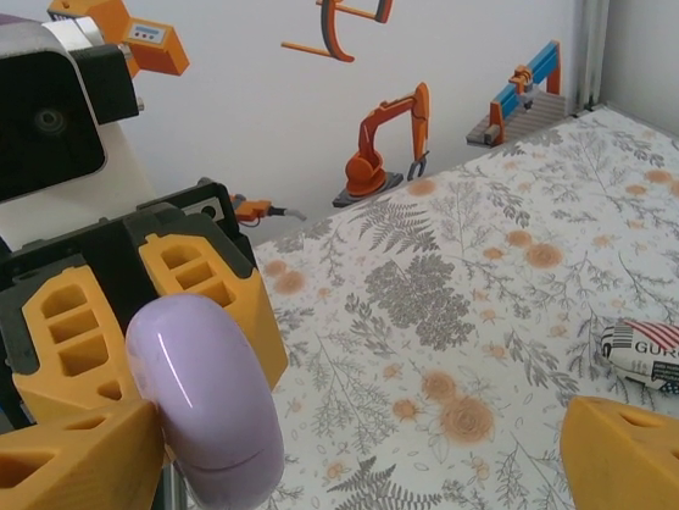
The z-distance from the camera to the spot at pixel (379, 486) is 15.6 in.
Out of the spot at pixel (183, 142) and the spot at pixel (174, 399), the one further from the camera is the spot at pixel (183, 142).
Of the spot at pixel (278, 292) and the spot at pixel (607, 275), the more remote from the camera is the spot at pixel (278, 292).
The camera's distance to the spot at pixel (547, 56) comes out to 29.4 in.
Measured from the camera, the spot at pixel (536, 448) is 15.2 in away.
